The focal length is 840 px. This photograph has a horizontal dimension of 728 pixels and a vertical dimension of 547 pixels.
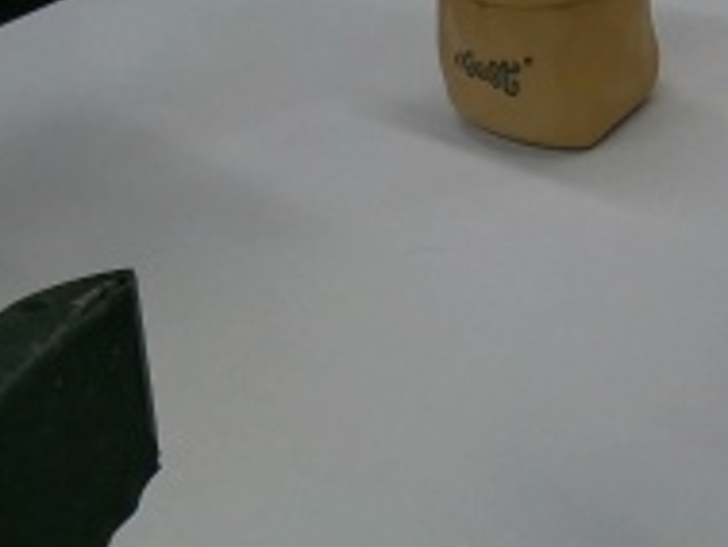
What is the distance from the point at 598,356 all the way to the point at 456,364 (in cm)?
4.0

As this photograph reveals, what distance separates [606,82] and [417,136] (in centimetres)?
8.5

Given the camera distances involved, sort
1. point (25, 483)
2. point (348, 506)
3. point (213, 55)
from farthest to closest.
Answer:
point (213, 55) → point (348, 506) → point (25, 483)

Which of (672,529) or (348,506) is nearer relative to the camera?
(672,529)

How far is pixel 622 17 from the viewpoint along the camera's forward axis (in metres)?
0.28

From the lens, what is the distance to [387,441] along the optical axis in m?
0.22

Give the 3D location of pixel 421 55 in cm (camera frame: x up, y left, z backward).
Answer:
(10.5, -2.9, -39.9)

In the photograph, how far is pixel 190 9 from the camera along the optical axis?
1.736 feet

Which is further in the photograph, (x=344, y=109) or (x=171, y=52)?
(x=171, y=52)

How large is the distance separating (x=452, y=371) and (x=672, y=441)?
0.212ft

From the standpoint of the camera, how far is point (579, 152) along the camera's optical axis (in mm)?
302

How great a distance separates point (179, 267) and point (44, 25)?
0.34 metres

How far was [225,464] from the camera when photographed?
0.23 meters

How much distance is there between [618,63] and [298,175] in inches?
5.23

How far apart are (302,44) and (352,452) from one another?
0.914 ft

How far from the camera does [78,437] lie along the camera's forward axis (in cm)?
8.1

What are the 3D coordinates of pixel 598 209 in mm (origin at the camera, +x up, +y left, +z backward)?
(21, -79, -273)

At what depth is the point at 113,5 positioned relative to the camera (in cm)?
56.9

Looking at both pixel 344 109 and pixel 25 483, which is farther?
pixel 344 109

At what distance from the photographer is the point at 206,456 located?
23.9cm

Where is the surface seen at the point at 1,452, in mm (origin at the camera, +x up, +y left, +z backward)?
(-14, 28, -71)

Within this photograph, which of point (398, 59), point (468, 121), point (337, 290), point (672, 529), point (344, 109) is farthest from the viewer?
point (398, 59)

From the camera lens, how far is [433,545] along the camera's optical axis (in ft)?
0.65
